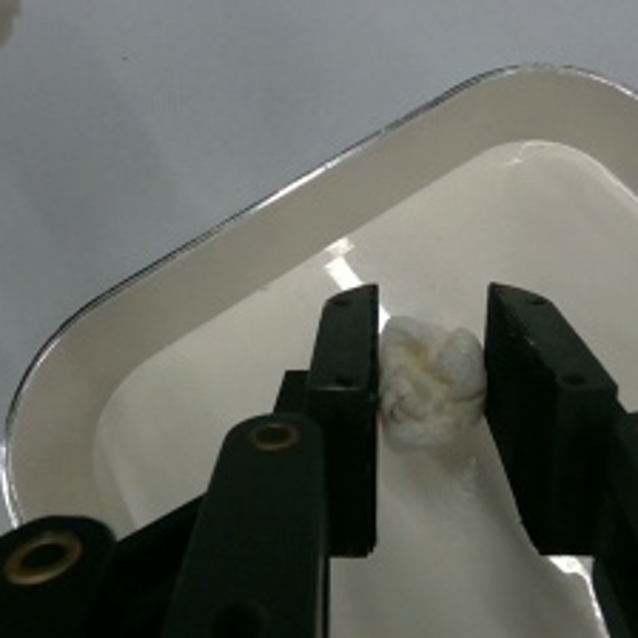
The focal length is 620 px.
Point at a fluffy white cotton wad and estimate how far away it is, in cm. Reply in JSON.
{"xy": [434, 371], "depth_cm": 9.2}
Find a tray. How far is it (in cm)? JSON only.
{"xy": [539, 186], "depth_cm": 14.9}
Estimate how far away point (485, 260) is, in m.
0.141
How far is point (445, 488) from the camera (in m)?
0.118
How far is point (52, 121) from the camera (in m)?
0.176
